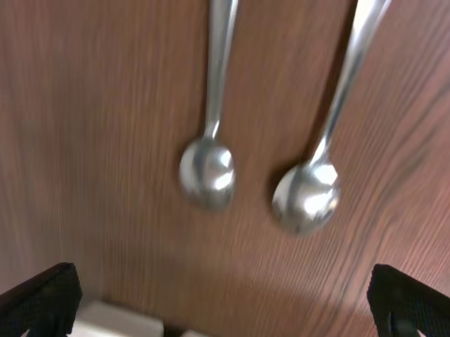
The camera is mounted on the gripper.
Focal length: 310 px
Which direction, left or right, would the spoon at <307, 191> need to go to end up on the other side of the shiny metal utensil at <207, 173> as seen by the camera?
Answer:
left
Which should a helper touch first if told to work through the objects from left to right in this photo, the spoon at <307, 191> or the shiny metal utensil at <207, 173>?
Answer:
the shiny metal utensil
